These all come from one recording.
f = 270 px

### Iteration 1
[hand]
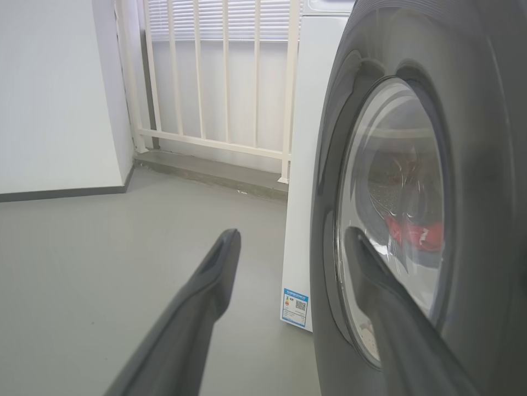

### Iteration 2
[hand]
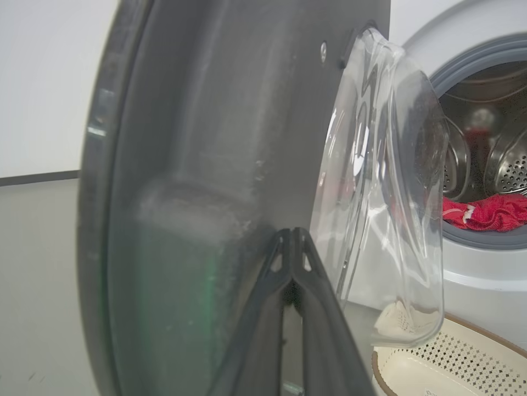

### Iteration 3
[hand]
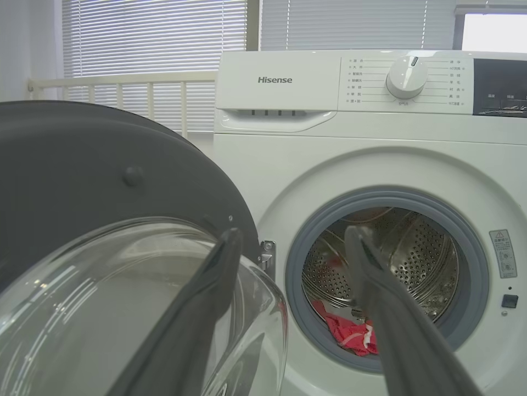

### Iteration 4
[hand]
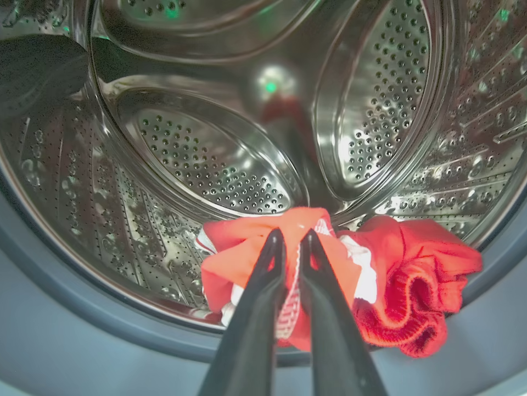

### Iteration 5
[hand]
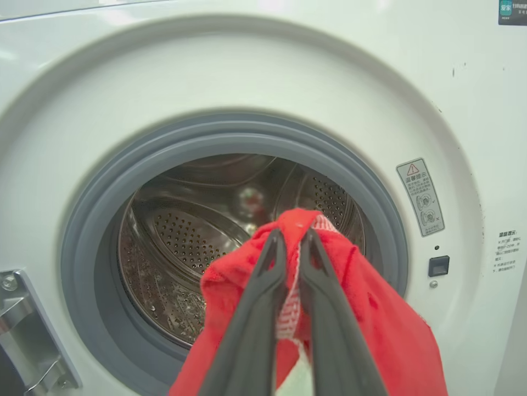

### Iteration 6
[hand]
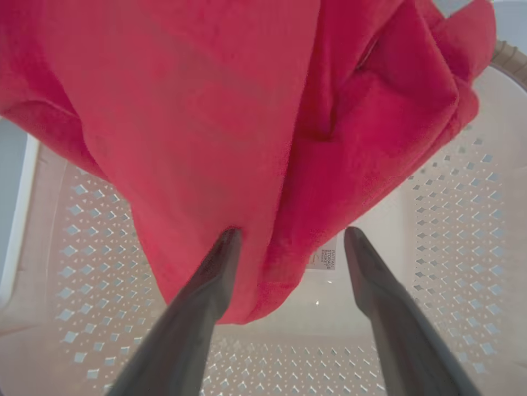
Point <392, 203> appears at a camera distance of 0.20 meters.
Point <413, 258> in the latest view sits 0.19 meters from the camera.
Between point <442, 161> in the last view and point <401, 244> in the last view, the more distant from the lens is point <401, 244> in the last view.
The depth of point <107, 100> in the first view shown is 1.27 meters.
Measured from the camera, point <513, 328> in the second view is 0.44 meters away.
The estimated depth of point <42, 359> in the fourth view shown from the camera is 0.15 meters.
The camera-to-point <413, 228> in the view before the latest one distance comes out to 0.24 meters.
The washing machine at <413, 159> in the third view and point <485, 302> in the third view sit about 0.26 meters from each other.
